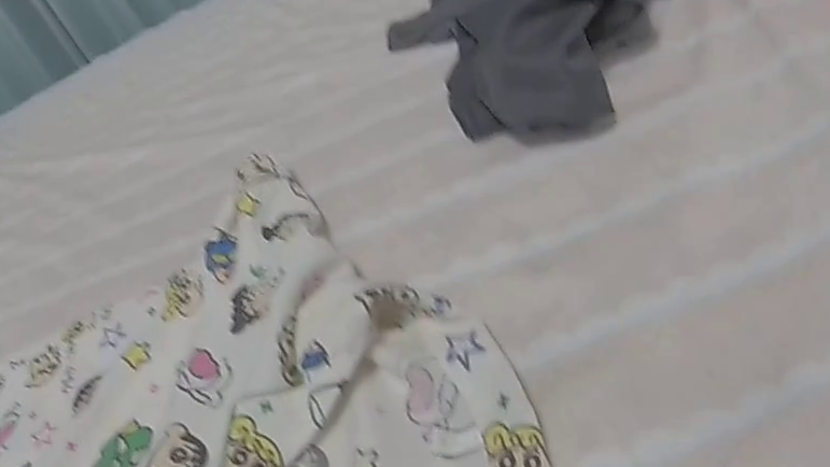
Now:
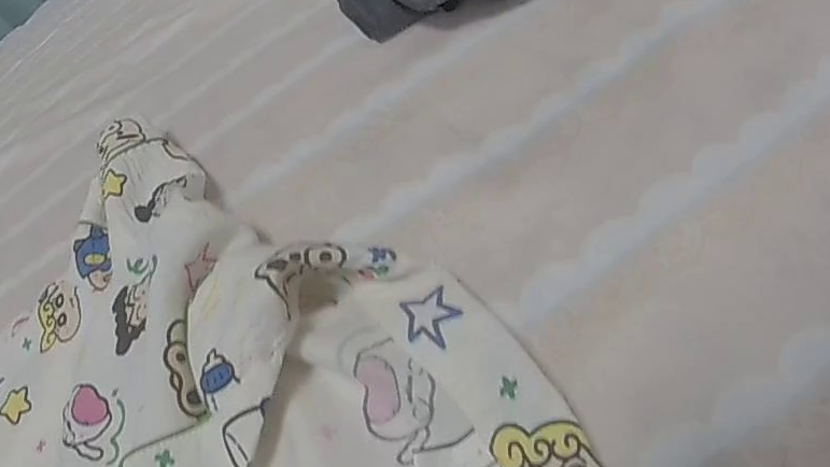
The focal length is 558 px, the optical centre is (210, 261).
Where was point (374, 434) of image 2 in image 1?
[410, 418]
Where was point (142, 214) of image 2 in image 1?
[267, 234]
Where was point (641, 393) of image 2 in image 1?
[587, 425]
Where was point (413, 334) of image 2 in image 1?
[450, 357]
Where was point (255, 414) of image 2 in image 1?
[335, 389]
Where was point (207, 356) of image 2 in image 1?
[309, 344]
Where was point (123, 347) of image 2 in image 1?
[237, 327]
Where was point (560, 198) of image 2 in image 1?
[570, 291]
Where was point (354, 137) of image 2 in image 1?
[438, 213]
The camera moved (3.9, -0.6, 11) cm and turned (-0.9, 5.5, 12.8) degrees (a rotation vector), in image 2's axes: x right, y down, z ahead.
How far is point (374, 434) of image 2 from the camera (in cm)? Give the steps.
In image 1: (410, 418)
Lens distortion: too large to triangulate
Depth by eye ≈ 20.0 cm
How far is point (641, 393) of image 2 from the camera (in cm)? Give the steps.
In image 1: (587, 425)
Lens distortion: too large to triangulate
Depth by eye ≈ 15.2 cm
